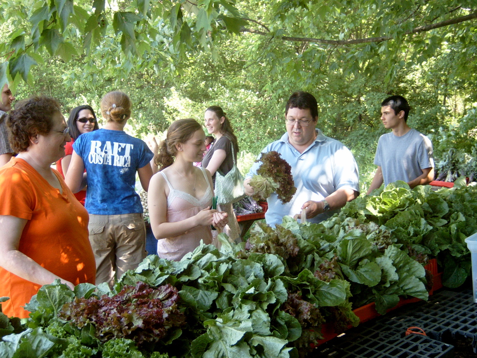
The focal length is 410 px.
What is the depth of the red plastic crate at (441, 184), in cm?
630.9
